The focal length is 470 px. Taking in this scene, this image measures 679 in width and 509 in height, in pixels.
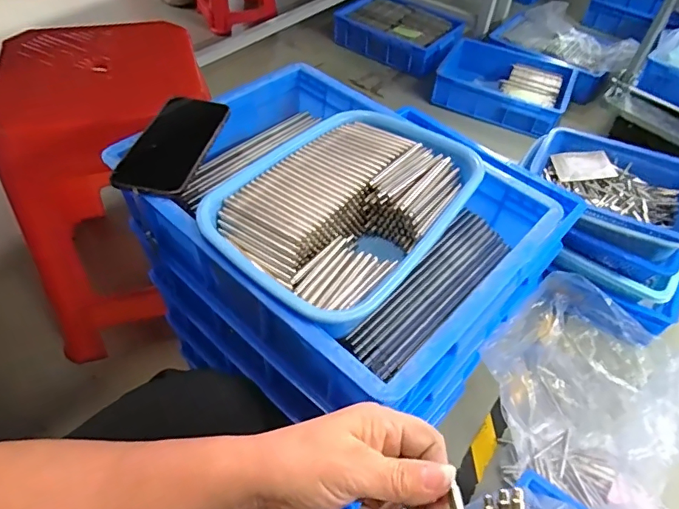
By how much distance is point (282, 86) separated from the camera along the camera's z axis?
2.149 ft

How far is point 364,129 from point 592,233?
0.536 metres

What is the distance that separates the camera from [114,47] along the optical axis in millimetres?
755

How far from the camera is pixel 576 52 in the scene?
5.247 ft

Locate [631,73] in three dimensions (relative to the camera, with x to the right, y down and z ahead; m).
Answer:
(0.818, -0.506, 1.329)

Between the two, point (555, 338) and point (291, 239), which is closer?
point (291, 239)

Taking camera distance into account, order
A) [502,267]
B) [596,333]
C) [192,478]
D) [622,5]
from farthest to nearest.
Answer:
[622,5]
[596,333]
[502,267]
[192,478]

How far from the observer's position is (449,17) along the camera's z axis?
177.1 cm

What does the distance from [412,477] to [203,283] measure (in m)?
0.354

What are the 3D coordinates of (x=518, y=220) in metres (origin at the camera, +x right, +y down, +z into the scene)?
(0.205, -0.039, 0.543)

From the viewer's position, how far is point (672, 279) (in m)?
0.907

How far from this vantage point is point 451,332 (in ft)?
1.316

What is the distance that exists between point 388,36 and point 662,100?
0.915 meters

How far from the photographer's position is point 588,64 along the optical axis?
1576 millimetres

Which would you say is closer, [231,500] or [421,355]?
[231,500]

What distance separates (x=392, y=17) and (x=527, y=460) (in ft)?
5.294

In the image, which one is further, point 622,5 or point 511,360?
point 622,5

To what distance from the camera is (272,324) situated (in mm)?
463

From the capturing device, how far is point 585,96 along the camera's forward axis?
1596 millimetres

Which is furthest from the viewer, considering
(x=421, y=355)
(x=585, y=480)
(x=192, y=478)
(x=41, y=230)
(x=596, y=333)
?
(x=596, y=333)

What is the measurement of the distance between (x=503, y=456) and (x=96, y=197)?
0.997m

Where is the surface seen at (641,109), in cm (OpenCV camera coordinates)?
(87.0, -41.7, 136.6)

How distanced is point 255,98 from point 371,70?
120.4cm
